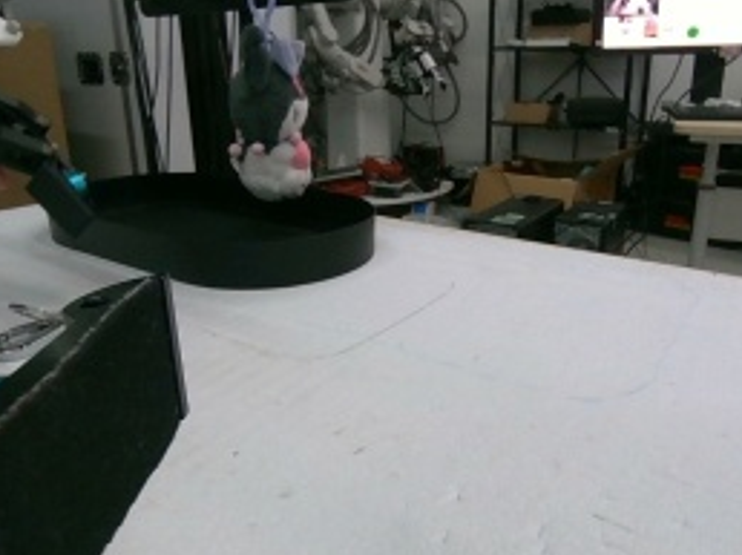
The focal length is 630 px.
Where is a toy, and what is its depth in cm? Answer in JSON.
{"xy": [268, 104], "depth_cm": 45.1}
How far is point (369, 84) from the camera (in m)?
2.796
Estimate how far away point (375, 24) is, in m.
2.944
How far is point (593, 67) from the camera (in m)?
3.108
